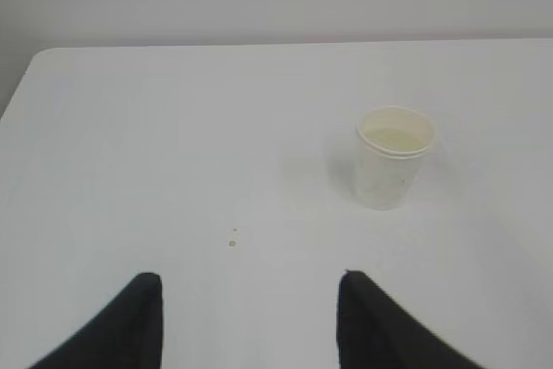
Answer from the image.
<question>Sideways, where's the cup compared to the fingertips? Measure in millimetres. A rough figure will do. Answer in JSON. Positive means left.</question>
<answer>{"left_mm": -155}</answer>
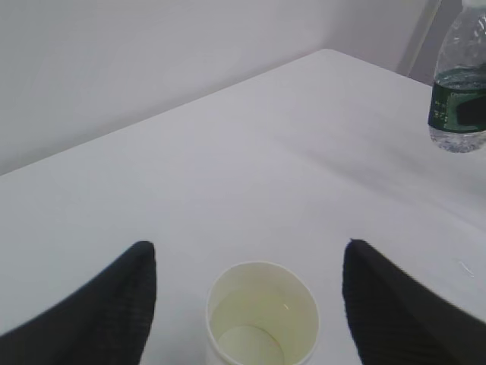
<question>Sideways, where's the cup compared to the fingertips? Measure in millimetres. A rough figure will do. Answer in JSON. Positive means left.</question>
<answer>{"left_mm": -11}</answer>
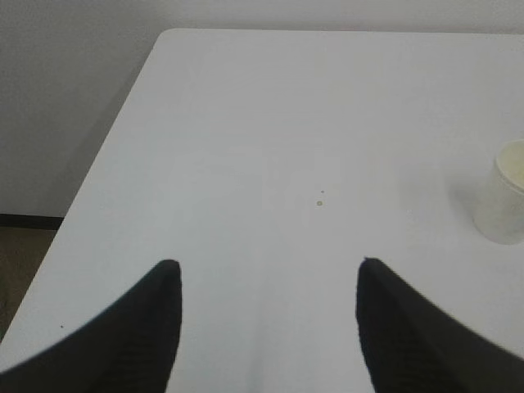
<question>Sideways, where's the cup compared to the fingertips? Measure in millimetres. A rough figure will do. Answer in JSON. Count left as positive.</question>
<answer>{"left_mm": -220}</answer>
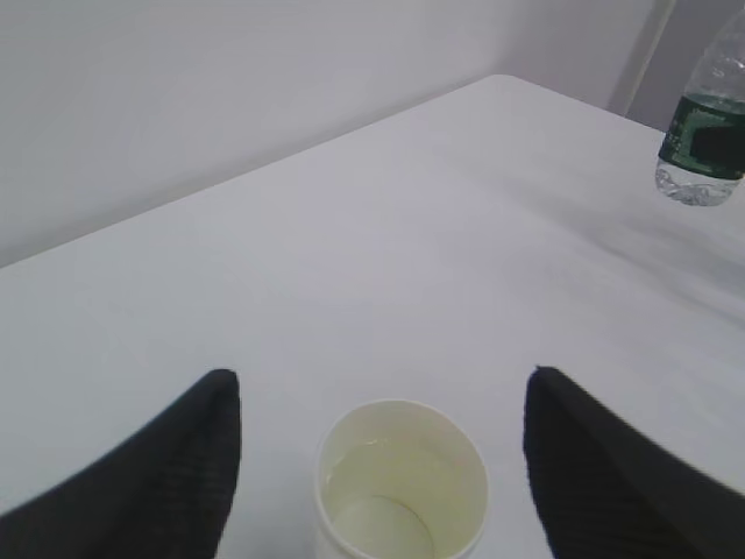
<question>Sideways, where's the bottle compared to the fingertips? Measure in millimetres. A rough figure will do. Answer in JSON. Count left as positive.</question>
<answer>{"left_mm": -248}</answer>
